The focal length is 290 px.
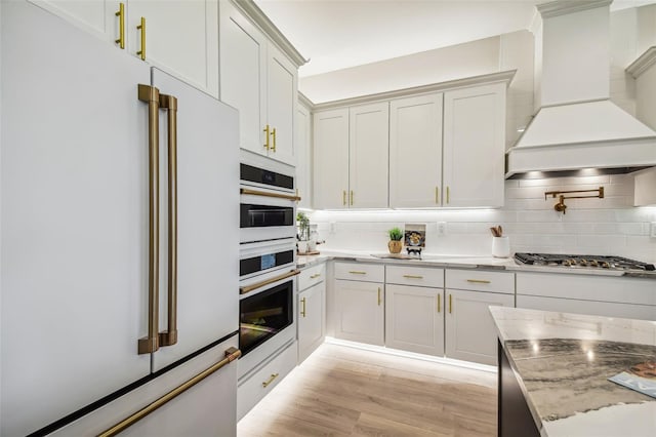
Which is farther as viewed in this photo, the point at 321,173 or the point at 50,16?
the point at 321,173

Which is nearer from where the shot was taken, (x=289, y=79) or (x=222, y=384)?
(x=222, y=384)

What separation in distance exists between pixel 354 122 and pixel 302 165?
708 mm

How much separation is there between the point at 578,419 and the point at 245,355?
148 centimetres

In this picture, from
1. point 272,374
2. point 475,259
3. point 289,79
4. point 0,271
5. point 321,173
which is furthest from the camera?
point 321,173

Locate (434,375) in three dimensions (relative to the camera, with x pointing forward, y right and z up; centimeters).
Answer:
(238, 86, -128)

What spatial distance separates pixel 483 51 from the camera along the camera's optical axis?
289 cm

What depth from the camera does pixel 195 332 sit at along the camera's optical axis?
1.04 meters

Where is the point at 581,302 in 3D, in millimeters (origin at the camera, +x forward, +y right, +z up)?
(2137, 1855, -611)

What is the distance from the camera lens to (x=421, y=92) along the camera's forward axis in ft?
9.15

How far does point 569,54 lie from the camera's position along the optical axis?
2340 millimetres

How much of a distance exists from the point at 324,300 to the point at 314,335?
1.13 feet

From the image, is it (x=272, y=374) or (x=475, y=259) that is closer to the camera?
(x=272, y=374)

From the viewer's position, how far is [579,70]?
7.61 ft

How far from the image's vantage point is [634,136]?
209 centimetres

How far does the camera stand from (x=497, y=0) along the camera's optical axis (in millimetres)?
2262

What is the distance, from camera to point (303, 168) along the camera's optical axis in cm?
306

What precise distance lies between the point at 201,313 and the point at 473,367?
2.40 meters

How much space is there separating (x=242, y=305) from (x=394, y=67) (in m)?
2.93

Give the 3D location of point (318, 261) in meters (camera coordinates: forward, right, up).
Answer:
(2.66, -0.09, -0.39)

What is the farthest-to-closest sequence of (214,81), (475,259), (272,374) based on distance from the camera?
(475,259)
(272,374)
(214,81)

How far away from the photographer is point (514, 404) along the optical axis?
3.31 ft

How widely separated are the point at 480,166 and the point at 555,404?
237 cm
